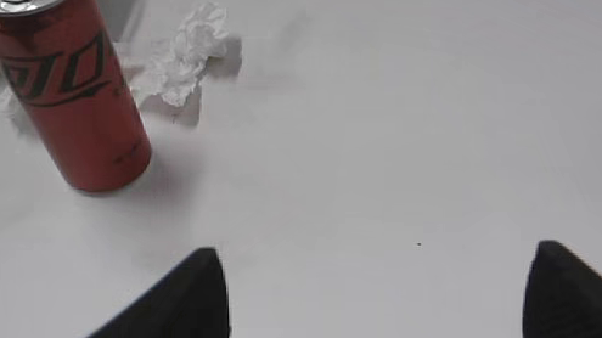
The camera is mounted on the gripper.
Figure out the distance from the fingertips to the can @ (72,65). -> 250mm
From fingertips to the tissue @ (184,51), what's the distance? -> 361mm
